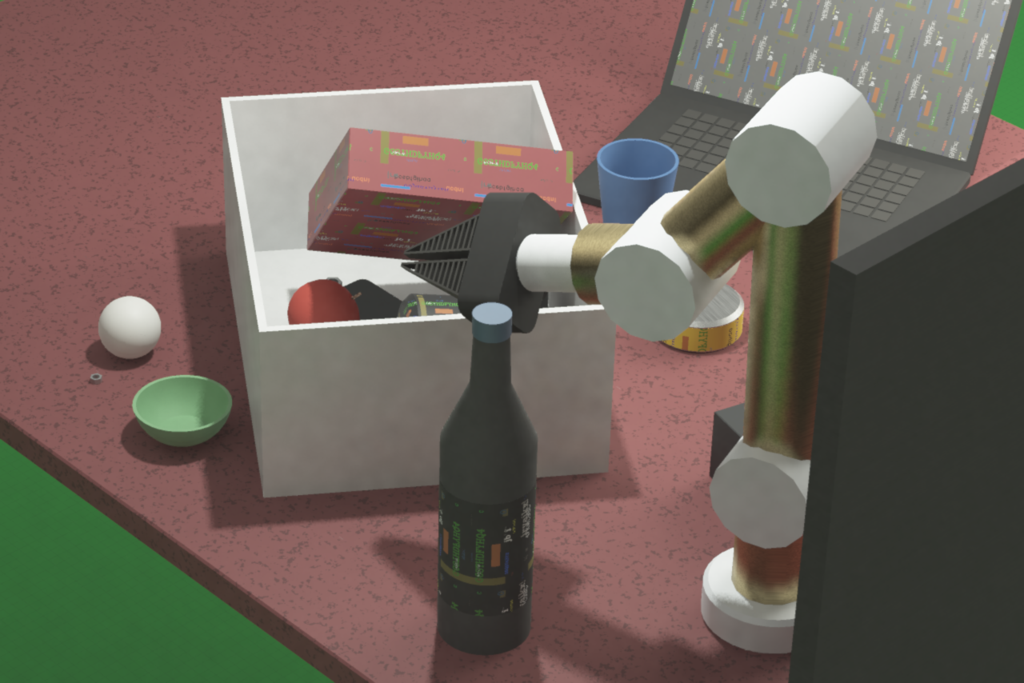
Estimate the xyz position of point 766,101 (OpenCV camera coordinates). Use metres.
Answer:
(0.264, -0.250, 3.082)

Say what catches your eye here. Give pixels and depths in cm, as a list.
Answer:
- ball (130,327): 266.5 cm
- bottle (487,501): 227.9 cm

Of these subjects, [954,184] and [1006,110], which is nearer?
[954,184]

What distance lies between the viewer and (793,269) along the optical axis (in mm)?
2198

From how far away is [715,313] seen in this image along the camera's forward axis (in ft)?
8.943

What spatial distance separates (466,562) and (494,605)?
0.149 ft

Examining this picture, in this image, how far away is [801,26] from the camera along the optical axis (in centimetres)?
307.0

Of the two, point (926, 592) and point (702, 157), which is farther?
point (702, 157)

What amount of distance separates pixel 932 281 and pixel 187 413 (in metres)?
0.987

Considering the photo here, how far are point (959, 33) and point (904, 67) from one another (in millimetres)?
66

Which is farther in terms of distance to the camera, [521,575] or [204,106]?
[204,106]

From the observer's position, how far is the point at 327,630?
238.4 cm

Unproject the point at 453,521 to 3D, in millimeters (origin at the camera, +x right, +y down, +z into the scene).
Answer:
(-46, 140, 2302)

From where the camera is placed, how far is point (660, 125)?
3065 millimetres

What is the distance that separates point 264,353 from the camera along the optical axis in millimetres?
2450

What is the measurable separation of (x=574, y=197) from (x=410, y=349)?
25.2 cm

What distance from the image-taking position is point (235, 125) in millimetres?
2776

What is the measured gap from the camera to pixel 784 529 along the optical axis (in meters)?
2.305
